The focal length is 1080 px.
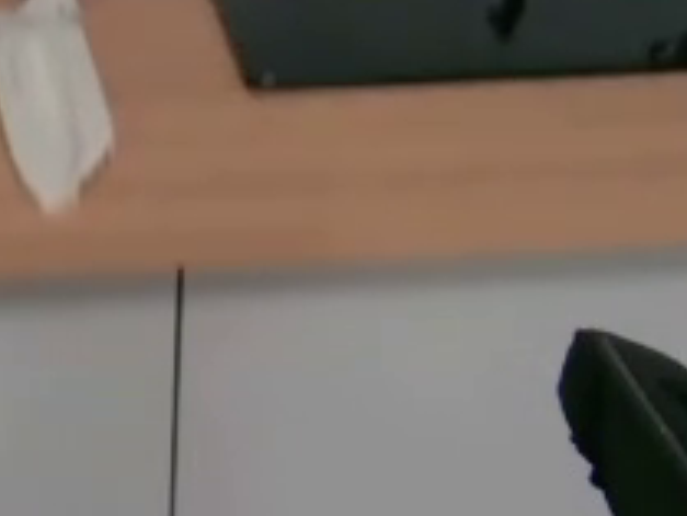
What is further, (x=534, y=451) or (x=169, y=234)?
(x=534, y=451)

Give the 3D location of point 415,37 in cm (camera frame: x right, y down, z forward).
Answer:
(2.8, -9.4, 49.6)

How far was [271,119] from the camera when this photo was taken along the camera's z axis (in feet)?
1.398

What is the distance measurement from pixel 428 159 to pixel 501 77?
74mm

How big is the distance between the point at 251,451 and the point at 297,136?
13.5 cm

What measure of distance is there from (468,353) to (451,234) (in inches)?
2.81

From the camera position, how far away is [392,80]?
0.461m

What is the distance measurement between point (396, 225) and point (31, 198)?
12.6 cm

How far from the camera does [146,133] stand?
1.340 ft

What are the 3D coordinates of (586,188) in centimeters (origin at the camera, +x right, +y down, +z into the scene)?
(8.2, -2.3, 41.3)

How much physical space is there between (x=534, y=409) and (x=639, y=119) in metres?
0.122

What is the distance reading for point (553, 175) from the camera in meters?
0.417

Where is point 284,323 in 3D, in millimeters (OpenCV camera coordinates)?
(-23, 25, 412)

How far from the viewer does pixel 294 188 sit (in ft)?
1.278

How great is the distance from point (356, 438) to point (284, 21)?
18.7 centimetres

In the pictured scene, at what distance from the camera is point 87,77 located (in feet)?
1.358

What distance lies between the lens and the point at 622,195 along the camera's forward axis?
1.356ft

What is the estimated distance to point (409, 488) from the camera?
0.495 meters

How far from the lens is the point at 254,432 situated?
1.469 feet
